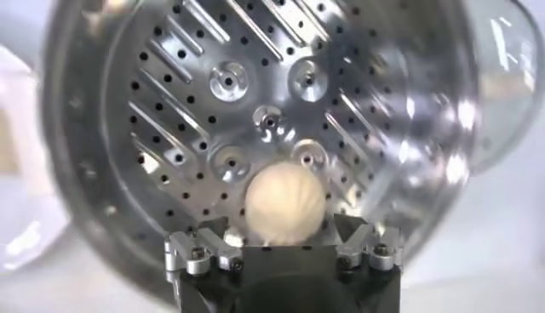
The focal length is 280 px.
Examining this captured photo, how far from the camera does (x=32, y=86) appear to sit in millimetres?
177

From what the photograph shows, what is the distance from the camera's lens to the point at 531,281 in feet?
1.899

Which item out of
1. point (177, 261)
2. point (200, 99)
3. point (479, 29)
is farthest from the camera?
point (479, 29)

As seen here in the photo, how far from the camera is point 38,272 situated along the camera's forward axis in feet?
1.283

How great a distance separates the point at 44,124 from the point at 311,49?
206 mm

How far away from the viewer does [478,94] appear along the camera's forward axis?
216 mm

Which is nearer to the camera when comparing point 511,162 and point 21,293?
point 21,293

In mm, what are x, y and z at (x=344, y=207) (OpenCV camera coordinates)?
(74, 48, 296)

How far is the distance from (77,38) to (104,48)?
41 millimetres

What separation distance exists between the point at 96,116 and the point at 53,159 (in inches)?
2.48

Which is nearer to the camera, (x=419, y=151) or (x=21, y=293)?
(x=419, y=151)

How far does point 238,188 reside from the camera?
27.1 cm

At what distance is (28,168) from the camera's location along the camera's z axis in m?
0.191

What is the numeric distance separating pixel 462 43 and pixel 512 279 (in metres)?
0.595

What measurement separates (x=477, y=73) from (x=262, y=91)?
172 millimetres

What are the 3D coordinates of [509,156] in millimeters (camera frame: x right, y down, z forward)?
(426, -10, 502)

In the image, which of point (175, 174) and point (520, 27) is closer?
point (175, 174)

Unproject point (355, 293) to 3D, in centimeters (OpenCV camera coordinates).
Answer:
(3.7, 6.0, 12.7)

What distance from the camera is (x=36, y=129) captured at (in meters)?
0.182

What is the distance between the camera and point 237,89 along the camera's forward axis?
0.249 meters

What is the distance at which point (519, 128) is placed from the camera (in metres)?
0.493

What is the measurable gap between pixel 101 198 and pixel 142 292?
0.073 m

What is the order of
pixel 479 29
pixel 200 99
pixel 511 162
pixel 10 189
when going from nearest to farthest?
pixel 200 99 < pixel 10 189 < pixel 479 29 < pixel 511 162
